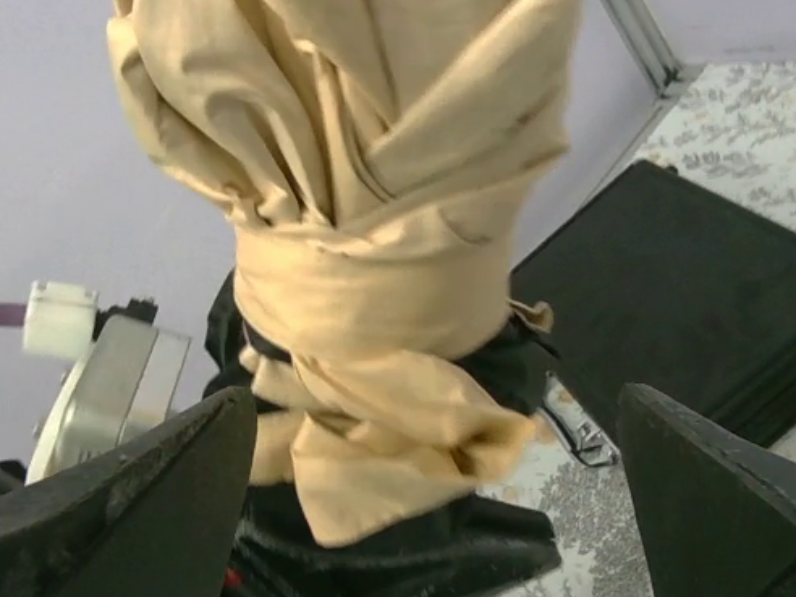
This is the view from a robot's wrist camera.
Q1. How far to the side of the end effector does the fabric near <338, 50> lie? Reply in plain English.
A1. Estimate: 1.5 centimetres to the left.

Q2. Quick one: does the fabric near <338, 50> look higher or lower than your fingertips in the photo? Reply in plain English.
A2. The fabric near <338, 50> is higher in the photo.

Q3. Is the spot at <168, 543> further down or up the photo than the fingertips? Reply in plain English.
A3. The spot at <168, 543> is further down in the photo.

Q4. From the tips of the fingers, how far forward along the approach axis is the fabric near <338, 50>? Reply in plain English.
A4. I'd say 2.2 centimetres.

